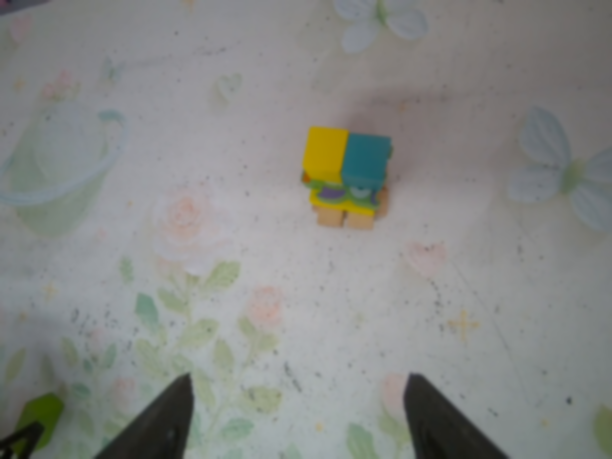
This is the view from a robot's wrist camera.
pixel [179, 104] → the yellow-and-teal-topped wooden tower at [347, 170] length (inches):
10.8
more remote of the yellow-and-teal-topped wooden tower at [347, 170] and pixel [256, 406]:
pixel [256, 406]
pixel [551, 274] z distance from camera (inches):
9.1
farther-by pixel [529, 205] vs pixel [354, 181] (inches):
1.7
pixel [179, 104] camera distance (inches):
13.4
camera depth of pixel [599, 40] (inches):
9.6
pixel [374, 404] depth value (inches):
9.9
